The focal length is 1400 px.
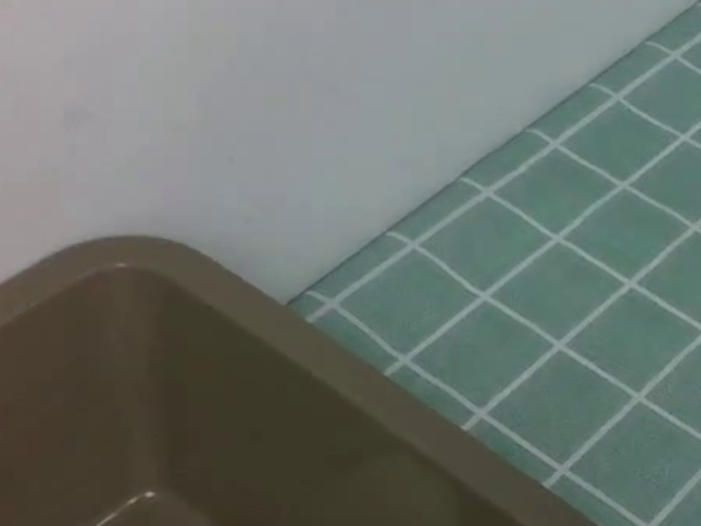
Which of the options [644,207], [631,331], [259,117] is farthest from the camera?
[644,207]

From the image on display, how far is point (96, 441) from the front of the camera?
0.48 meters

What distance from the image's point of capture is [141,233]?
48.8cm

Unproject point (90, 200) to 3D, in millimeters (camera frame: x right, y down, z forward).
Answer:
(-81, -19, 464)

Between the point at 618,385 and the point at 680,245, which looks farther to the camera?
the point at 680,245

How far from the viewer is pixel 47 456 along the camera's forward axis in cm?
46.9

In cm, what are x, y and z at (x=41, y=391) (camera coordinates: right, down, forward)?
(-9.5, 4.0, 45.5)

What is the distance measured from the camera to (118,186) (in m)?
0.47

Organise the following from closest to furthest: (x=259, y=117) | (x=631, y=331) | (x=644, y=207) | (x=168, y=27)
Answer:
(x=168, y=27)
(x=259, y=117)
(x=631, y=331)
(x=644, y=207)

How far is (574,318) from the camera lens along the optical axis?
22.63 inches

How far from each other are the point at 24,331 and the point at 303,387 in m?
0.09

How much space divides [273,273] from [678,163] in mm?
214

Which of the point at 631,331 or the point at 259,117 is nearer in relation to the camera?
the point at 259,117

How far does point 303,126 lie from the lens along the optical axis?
51.9cm

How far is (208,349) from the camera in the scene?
0.45 meters

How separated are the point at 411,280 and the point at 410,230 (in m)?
0.03

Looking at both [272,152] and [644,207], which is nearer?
[272,152]

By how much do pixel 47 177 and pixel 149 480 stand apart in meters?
0.12

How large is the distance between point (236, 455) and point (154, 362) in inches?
1.62

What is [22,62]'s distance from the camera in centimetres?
41.4

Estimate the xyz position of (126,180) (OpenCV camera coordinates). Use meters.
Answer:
(-0.071, -0.026, 0.470)

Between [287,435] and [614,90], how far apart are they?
0.33 m

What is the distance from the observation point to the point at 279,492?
45.2cm
